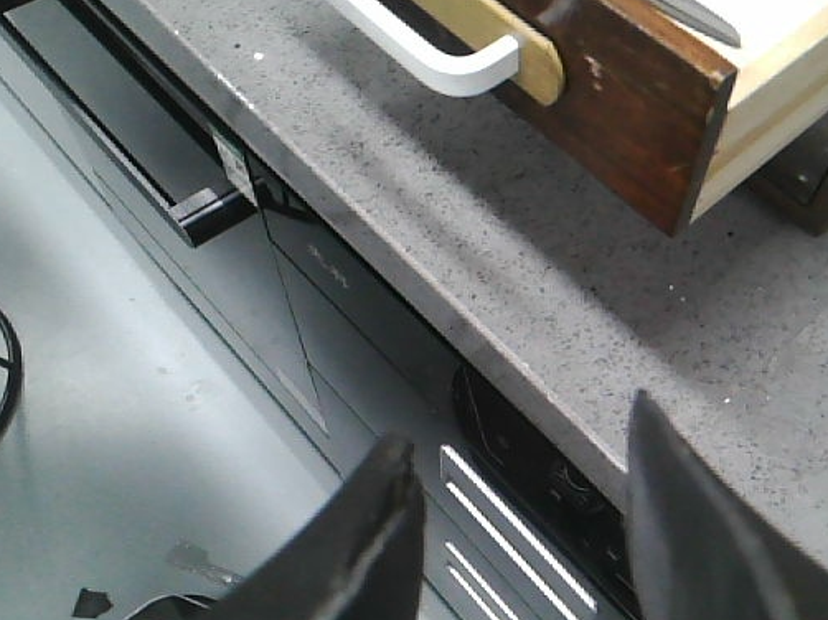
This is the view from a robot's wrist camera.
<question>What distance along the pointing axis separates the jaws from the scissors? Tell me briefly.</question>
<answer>Approximately 26.7 cm.</answer>
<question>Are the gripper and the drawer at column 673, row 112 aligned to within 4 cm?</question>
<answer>No</answer>
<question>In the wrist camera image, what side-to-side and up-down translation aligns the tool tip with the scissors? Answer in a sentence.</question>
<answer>Go 7.0 cm right and 5.0 cm up.</answer>
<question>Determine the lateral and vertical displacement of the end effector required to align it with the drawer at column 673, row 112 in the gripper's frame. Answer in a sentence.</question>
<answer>Shift 4.4 cm right and 2.8 cm up.</answer>
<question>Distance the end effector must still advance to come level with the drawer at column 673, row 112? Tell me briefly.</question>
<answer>Something like 14.9 cm.</answer>
